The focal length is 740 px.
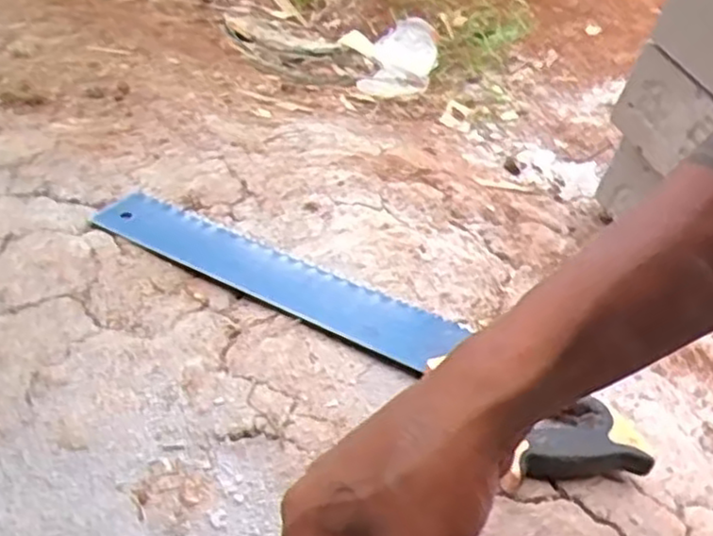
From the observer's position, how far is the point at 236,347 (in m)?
0.590

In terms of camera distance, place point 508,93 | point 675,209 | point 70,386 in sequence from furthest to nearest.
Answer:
point 508,93 > point 70,386 > point 675,209

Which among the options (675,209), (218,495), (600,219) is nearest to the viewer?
(675,209)

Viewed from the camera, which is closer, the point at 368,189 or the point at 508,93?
the point at 368,189

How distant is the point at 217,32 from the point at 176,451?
3.180 feet

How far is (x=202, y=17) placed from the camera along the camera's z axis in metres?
1.377

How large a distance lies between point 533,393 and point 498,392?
1.6 centimetres

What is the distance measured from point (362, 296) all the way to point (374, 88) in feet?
2.216

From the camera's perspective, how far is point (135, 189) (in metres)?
0.740

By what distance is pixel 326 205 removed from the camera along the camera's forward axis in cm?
76.4

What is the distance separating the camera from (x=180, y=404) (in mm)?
550

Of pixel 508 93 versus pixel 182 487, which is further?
pixel 508 93

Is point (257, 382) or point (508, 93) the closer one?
point (257, 382)

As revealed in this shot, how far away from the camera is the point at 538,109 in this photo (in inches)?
47.08

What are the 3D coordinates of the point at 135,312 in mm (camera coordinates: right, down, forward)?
(-184, 37, 620)

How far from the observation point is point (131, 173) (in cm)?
76.5

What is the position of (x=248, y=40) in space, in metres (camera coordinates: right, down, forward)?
(-0.199, -0.419, 1.370)

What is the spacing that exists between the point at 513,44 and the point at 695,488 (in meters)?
1.030

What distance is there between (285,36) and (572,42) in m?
0.549

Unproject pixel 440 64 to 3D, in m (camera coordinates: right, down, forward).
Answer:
(0.159, -0.383, 1.401)

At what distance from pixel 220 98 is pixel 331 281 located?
497 millimetres

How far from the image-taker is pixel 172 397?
55.4 centimetres

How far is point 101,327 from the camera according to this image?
604mm
